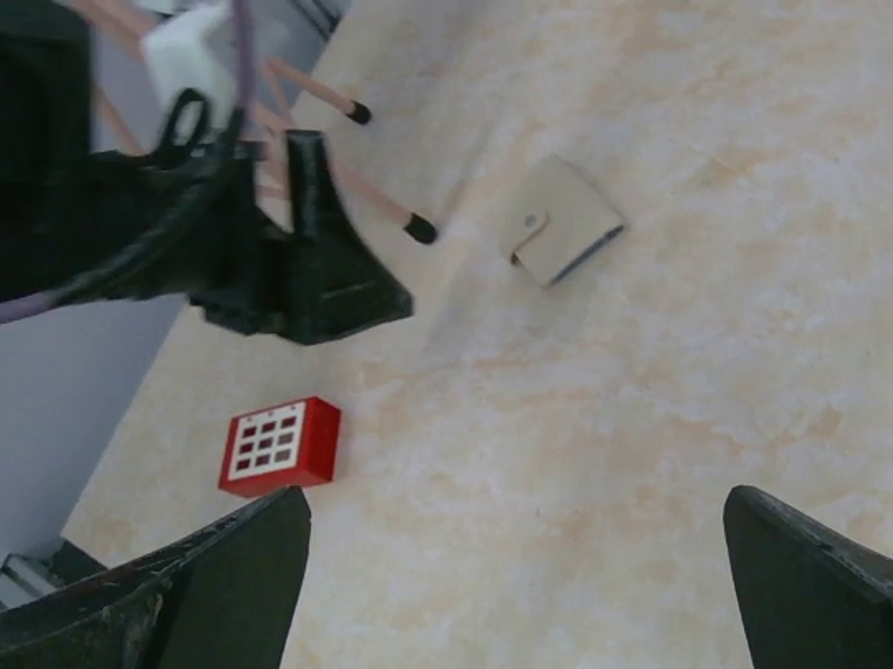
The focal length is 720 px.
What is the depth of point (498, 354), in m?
0.536
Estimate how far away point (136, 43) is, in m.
0.535
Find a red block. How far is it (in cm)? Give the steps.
Location: (283, 438)
Opposite edges: (223, 460), (338, 436)
Apparent size = √((338 − 223)² + (460 − 436)²) = 117 px
Actual size ≈ 9.8 cm
Distance from the camera = focal length × actual size ÷ apparent size = 720 × 9.8 ÷ 117 = 60.3 cm
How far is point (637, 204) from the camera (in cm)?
53.2
